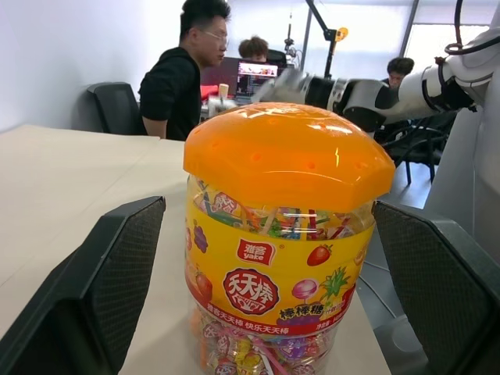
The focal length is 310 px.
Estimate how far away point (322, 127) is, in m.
0.17
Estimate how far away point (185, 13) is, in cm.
119.3
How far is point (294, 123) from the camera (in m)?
0.17
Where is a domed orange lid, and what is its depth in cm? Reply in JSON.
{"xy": [287, 148], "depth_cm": 15.7}
